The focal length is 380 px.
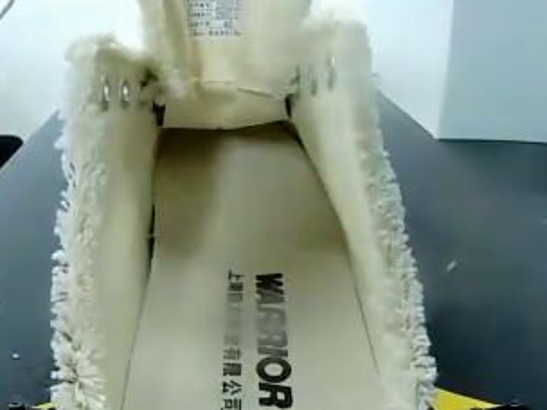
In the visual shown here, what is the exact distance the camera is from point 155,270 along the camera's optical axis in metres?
0.111

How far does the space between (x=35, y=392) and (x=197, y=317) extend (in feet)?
0.251

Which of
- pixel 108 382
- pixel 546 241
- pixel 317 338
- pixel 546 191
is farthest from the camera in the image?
pixel 546 191

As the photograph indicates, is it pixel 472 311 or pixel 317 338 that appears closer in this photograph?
pixel 317 338

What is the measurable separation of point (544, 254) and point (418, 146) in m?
0.127

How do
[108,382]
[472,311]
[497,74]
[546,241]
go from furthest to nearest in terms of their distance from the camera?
[497,74] > [546,241] > [472,311] > [108,382]

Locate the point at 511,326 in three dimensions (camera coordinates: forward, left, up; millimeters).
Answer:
(129, -99, -47)

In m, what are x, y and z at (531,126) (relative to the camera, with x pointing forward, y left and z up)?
(0.278, -0.228, 0.078)

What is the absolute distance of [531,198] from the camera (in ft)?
0.685

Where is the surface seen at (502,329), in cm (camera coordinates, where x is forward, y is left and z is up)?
(12.8, -9.4, -4.8)

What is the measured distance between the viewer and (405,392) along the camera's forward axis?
0.212 feet

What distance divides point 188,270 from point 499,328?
0.122 m

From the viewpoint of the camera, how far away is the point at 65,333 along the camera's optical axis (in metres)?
0.062

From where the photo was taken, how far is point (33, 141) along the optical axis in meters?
0.327

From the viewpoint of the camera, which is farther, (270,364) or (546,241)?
(546,241)

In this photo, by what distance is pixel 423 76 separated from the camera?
0.284 metres

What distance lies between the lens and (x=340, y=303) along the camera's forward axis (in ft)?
0.336

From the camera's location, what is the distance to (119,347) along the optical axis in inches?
3.21

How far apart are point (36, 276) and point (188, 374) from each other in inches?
4.82

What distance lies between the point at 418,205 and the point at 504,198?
0.215 ft

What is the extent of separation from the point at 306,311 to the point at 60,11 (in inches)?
61.33

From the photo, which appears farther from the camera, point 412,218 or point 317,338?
point 412,218

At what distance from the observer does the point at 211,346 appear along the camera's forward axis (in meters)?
0.093
